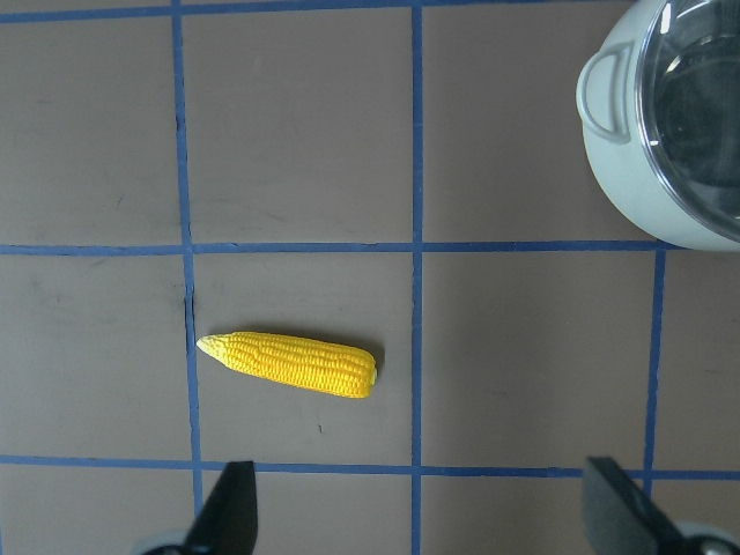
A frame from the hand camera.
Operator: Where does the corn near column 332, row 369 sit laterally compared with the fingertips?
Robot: left: 5.2 cm
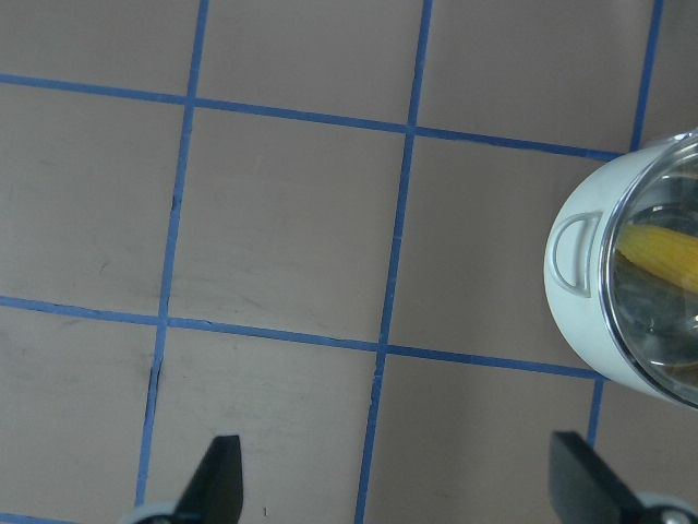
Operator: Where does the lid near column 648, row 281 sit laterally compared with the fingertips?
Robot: right: 28.5 cm
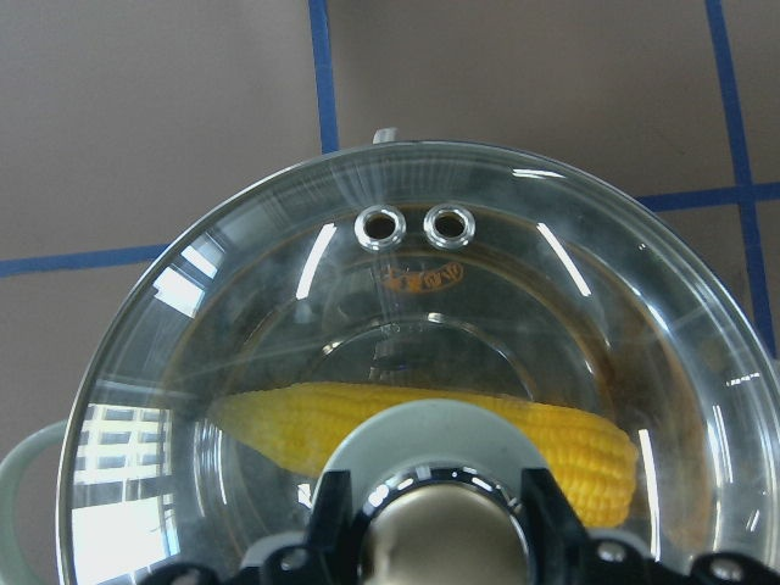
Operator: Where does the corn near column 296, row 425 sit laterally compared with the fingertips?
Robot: left: 5.2 cm
